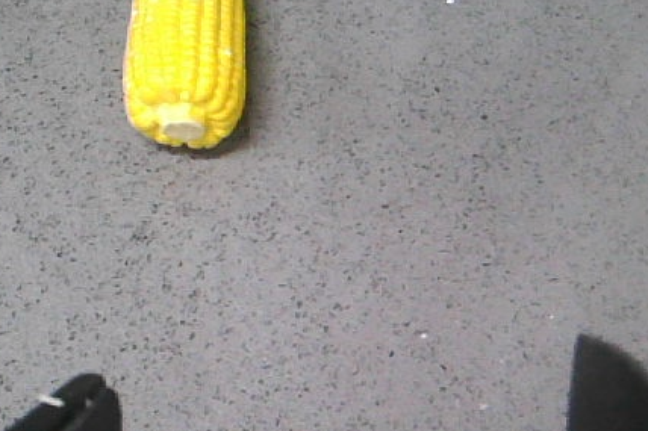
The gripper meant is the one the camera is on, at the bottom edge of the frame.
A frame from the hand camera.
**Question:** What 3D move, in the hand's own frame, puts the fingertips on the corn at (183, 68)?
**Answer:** 2.6 in left / 0.8 in up / 8.1 in forward

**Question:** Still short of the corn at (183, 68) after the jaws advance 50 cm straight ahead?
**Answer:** No

